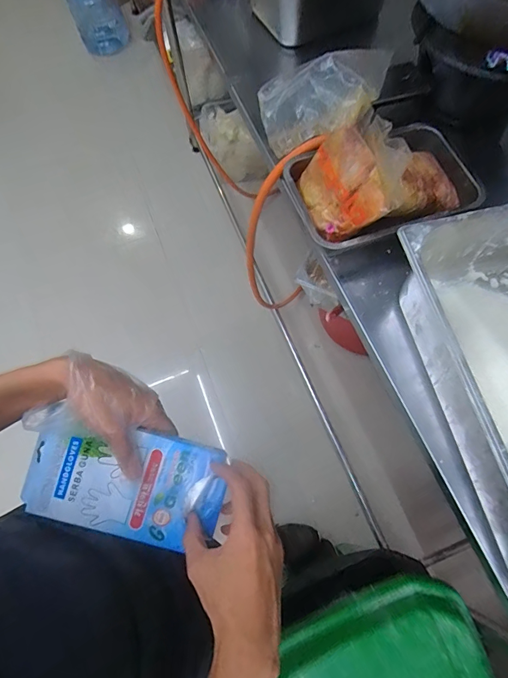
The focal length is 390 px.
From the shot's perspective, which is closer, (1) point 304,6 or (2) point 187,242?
(1) point 304,6

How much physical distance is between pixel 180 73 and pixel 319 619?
2185 mm

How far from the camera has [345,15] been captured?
105.5 centimetres

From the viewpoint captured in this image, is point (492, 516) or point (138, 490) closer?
point (138, 490)

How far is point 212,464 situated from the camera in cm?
42.2

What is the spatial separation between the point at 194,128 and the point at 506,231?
77.03 inches

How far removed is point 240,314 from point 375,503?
1323mm

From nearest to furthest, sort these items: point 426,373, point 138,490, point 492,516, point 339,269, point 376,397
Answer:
point 138,490
point 492,516
point 426,373
point 339,269
point 376,397

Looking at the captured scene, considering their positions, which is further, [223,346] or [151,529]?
[223,346]

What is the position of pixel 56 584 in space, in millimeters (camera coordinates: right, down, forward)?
(-189, 235, 372)

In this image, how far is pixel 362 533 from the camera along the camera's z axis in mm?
1295

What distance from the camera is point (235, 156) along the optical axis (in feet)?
5.823

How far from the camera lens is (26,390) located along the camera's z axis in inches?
14.77

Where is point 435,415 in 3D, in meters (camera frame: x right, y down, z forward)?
(0.288, 0.121, 0.617)

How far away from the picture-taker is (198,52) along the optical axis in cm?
171.9

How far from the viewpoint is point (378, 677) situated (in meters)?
0.601

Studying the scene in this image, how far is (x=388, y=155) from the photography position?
0.570 m

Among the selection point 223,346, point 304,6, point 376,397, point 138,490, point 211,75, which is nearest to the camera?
point 138,490

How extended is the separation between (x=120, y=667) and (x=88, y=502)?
155mm

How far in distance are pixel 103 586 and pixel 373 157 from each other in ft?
2.152

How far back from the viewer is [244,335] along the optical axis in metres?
2.377

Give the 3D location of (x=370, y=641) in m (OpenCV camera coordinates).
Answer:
(0.183, 0.473, 0.609)

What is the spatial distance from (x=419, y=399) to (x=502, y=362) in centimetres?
14.5
